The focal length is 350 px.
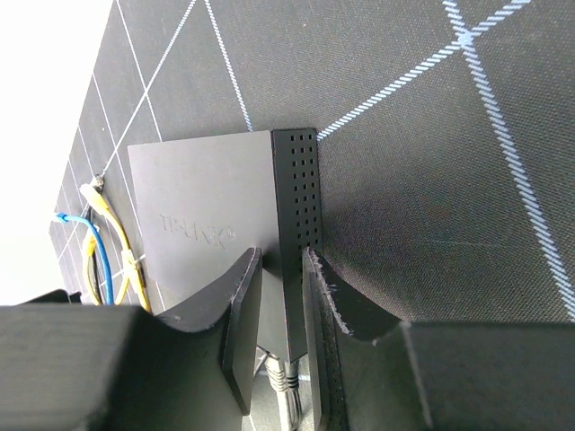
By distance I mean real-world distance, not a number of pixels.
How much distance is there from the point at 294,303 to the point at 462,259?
0.068 metres

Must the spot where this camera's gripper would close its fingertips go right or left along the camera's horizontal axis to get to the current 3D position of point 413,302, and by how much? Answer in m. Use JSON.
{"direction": "right", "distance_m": 0.049}

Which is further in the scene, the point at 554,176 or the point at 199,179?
the point at 199,179

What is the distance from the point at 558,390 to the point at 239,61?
0.179m

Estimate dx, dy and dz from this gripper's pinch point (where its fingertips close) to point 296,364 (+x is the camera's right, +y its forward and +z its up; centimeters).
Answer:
(0.7, 3.0, -5.8)

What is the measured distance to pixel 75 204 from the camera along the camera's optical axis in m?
0.532

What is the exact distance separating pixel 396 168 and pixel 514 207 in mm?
39

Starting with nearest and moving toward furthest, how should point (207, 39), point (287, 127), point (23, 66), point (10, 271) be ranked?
point (287, 127) < point (207, 39) < point (23, 66) < point (10, 271)

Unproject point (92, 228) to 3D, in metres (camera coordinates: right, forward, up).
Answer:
(-0.241, 0.429, -0.017)

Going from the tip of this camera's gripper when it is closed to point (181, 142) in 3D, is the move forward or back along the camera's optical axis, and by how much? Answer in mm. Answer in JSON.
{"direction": "forward", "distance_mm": 36}

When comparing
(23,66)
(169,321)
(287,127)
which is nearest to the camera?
(169,321)

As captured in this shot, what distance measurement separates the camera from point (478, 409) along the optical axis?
29 mm

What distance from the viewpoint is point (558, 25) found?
0.277 feet

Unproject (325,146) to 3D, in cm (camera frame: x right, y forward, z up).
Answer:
(1.5, 14.5, 2.8)

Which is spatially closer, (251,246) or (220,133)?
(251,246)

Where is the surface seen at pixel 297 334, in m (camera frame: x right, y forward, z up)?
(0.004, 0.151, -0.051)

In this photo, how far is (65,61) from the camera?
356 millimetres

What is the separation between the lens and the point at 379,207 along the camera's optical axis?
0.433 feet

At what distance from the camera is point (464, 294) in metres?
0.114

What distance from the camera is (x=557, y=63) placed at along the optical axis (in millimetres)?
86

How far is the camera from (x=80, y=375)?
30mm

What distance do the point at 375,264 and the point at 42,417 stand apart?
0.123 metres

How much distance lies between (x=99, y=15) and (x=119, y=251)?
241 mm

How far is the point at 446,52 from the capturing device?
0.340 ft

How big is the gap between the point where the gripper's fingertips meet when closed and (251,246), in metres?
0.016

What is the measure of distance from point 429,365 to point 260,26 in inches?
6.47

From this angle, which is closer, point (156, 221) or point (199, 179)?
point (199, 179)
